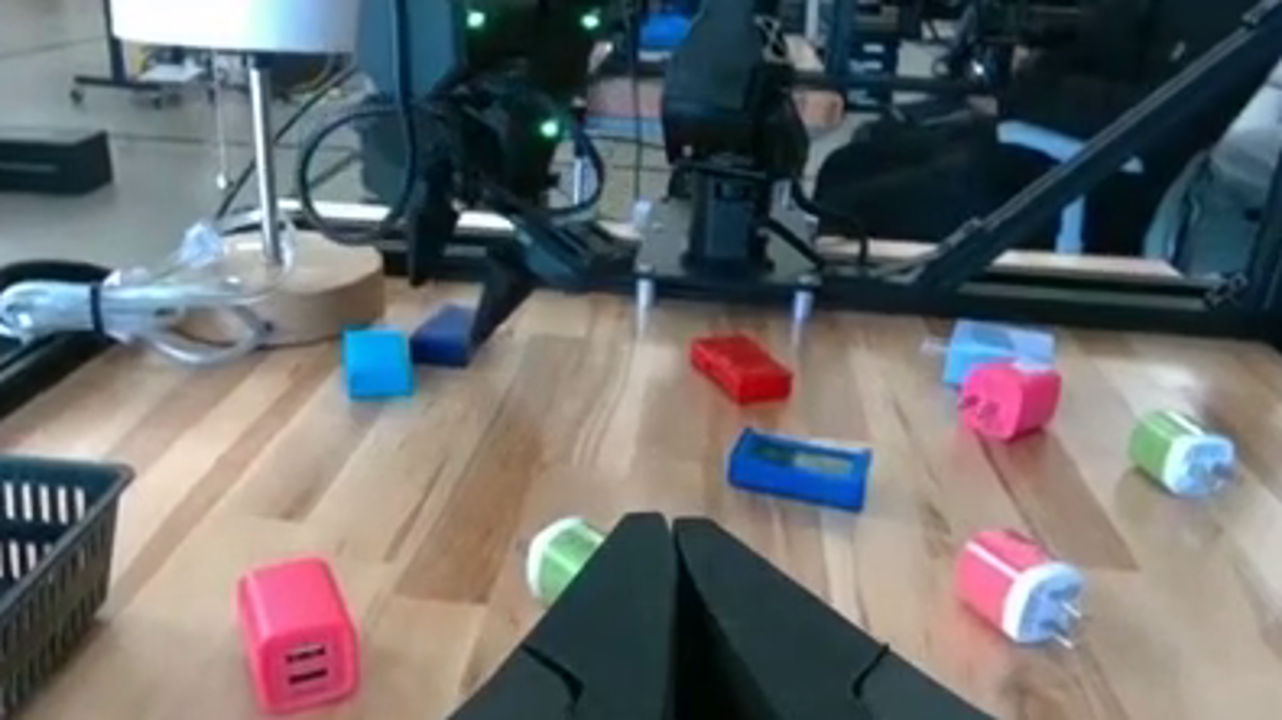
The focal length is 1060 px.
On screen, relative to the blue block at pixel column 378, row 345, is the pink cube at pixel column 290, row 604 up or down?
down

Does the pink cube at pixel column 290, row 604 come in narrower than 0.051 m?
Yes

To end up at the pink cube at pixel column 290, row 604, does the blue block at pixel column 378, row 345 have to move farther from the camera or closer to it?
closer

